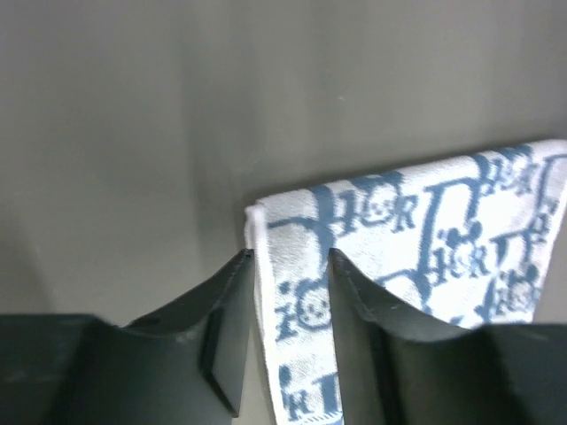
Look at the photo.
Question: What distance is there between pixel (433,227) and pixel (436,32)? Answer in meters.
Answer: roughly 0.115 meters

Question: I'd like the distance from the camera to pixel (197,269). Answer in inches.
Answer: roughly 6.6 inches

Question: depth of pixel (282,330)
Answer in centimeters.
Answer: roughly 19.8 centimeters

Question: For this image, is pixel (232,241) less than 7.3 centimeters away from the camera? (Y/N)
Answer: N

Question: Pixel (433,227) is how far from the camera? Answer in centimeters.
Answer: roughly 22.2 centimeters

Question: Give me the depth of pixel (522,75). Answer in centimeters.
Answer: roughly 22.8 centimeters

